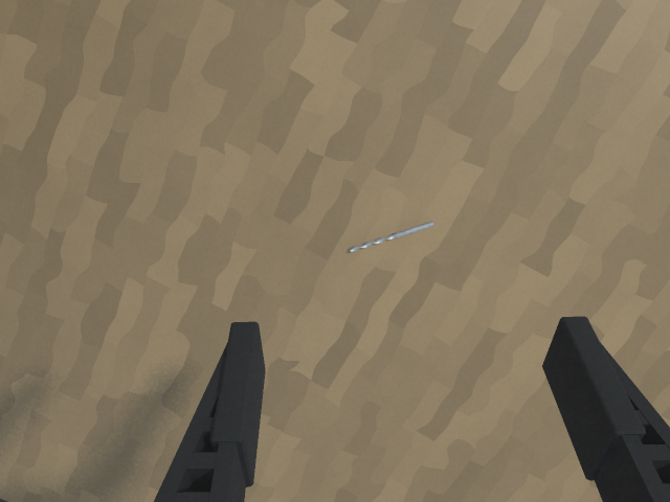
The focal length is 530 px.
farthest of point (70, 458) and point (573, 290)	point (70, 458)
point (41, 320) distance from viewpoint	31.7 centimeters
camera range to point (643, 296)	29.7 centimeters
